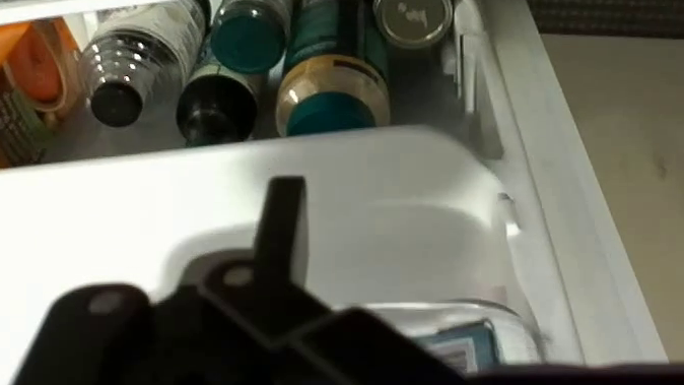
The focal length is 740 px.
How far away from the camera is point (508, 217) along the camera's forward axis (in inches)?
17.84

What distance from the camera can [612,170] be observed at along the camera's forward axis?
1.023 meters

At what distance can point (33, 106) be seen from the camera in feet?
2.167

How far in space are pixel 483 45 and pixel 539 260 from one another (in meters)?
0.234

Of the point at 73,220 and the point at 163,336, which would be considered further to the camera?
the point at 73,220

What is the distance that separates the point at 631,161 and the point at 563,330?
72.3 centimetres

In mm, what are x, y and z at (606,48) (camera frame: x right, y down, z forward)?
(467, -254, 1279)

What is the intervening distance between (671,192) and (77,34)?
2.510 feet

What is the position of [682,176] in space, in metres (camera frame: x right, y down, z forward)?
(0.474, -0.023, 1.018)

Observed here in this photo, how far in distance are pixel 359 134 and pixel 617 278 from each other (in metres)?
0.182

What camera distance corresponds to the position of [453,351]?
0.337m

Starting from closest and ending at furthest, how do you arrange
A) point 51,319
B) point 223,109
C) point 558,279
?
point 51,319 → point 558,279 → point 223,109

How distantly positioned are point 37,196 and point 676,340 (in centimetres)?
65.3

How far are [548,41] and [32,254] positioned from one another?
1.005 metres

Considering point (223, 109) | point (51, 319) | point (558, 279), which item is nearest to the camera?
point (51, 319)

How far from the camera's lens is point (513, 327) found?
33.8 centimetres

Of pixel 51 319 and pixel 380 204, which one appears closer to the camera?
pixel 51 319

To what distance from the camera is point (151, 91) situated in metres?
0.656

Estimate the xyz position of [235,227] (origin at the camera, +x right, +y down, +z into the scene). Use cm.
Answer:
(-7.2, 2.3, 51.7)

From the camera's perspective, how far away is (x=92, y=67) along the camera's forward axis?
0.638m

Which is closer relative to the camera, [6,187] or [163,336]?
[163,336]

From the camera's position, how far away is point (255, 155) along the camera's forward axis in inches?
19.61

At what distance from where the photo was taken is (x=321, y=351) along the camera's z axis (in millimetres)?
92
